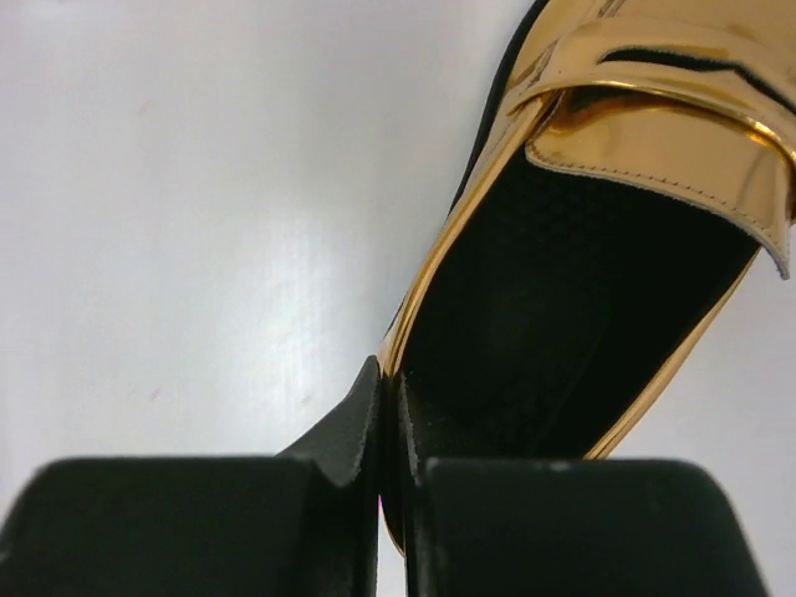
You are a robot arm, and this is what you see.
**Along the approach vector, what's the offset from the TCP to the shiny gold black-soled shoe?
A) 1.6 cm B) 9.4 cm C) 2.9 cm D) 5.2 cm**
D)

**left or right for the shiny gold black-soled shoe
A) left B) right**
B)

